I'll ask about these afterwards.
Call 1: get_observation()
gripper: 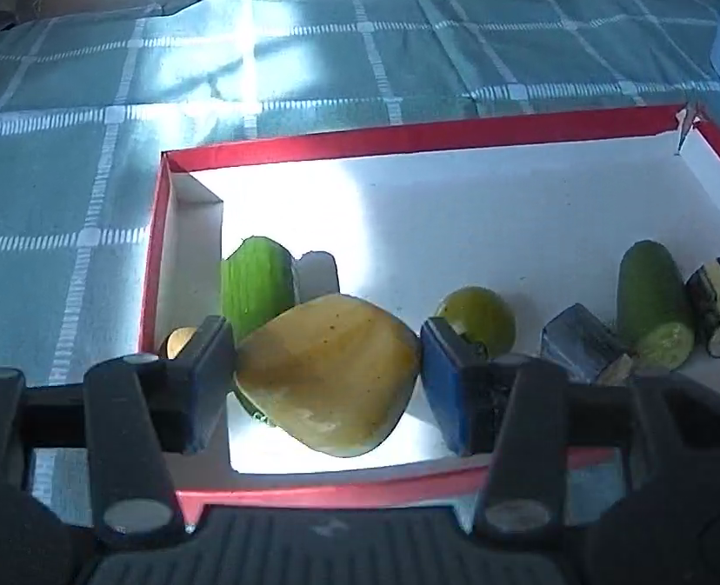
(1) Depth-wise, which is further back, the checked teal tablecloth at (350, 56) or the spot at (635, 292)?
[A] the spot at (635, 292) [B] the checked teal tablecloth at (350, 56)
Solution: B
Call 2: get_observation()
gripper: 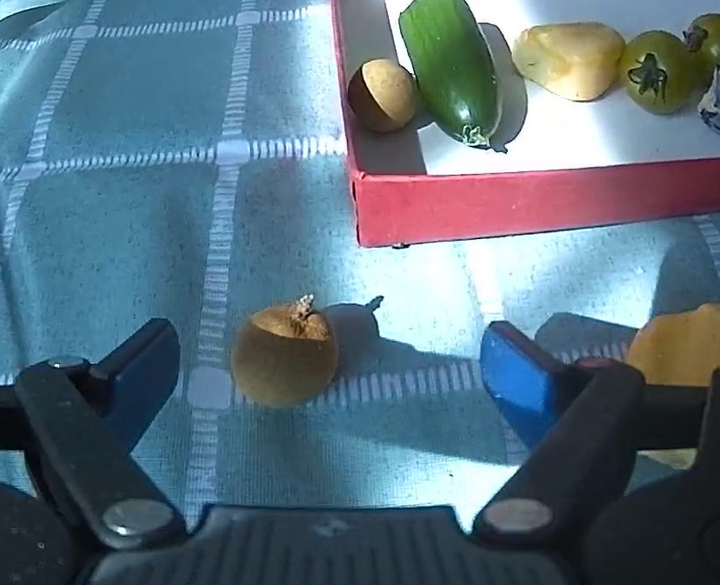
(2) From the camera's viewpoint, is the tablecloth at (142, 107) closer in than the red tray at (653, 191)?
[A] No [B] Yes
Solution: A
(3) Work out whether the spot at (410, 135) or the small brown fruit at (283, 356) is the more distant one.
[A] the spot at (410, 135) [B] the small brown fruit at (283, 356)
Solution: A
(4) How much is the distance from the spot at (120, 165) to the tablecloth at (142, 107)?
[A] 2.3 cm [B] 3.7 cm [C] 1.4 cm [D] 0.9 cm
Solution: B
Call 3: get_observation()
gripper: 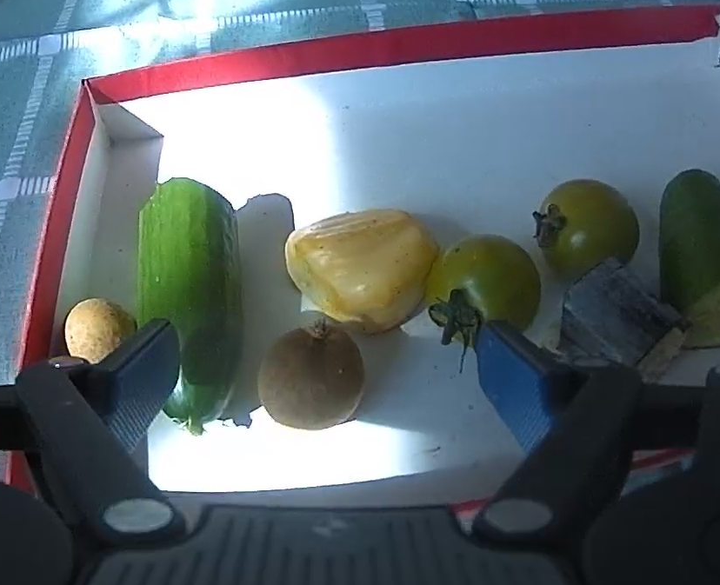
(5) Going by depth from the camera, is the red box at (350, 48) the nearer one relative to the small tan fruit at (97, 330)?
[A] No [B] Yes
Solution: A
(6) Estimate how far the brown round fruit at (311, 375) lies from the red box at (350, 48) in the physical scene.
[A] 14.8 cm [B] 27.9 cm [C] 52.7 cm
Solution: A
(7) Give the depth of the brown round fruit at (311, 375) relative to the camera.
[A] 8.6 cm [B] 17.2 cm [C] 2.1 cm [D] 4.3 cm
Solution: B
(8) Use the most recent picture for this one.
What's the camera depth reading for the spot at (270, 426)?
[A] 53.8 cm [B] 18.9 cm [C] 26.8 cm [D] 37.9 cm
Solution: B
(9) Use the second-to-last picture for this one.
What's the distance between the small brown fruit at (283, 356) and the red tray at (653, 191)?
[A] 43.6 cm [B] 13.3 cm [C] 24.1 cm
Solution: B
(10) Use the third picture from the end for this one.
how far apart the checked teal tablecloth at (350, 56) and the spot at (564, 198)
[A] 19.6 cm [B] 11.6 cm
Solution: A
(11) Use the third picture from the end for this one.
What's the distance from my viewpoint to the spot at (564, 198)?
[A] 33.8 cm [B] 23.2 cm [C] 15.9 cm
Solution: A
